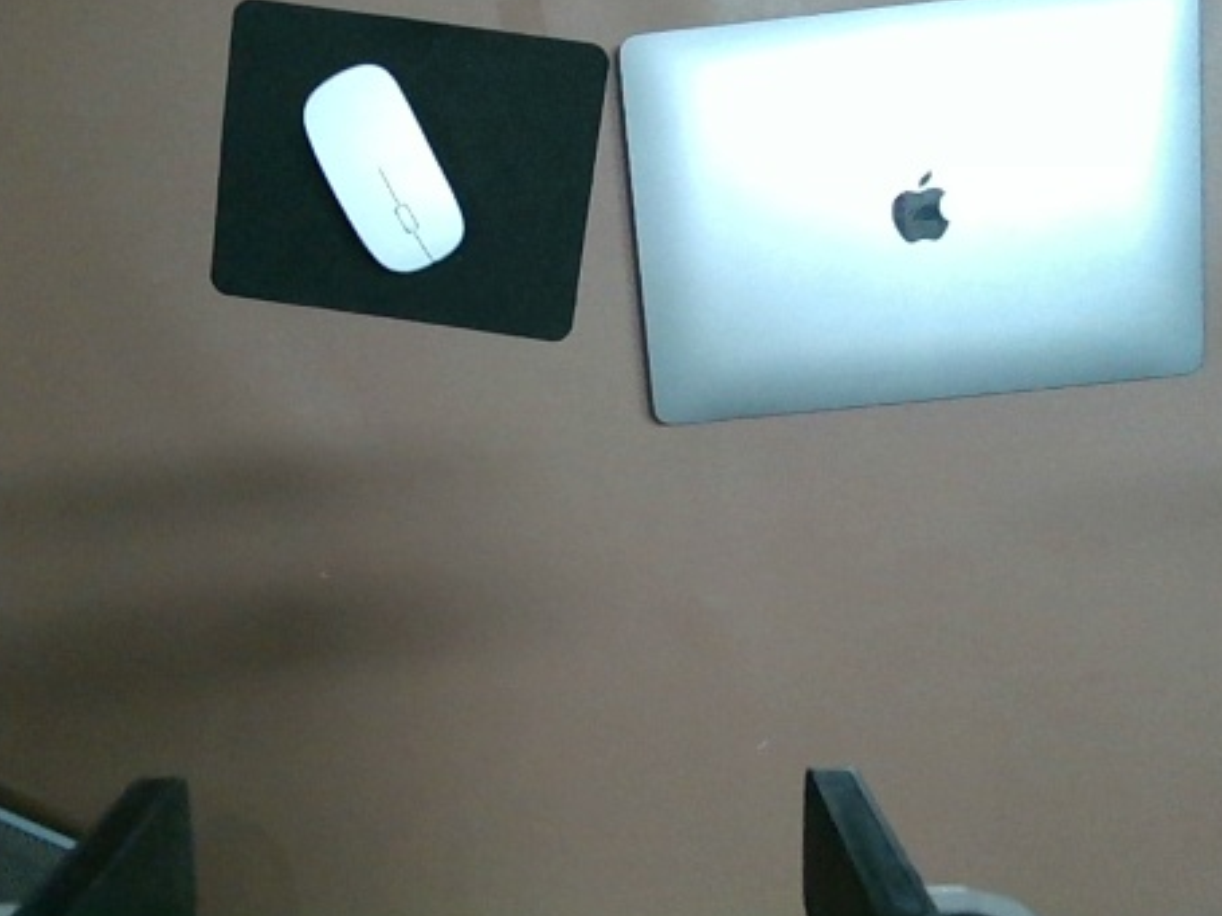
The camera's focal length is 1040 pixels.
Before I go further, how long is the silver laptop? Use centimeters.
Answer:
approx. 30.1 centimetres
Any idea how wide the silver laptop is? Use centimeters.
Answer:
approx. 20.9 centimetres
Give the depth of the silver laptop relative to the camera. Use centimeters.
Answer:
approx. 55.9 centimetres
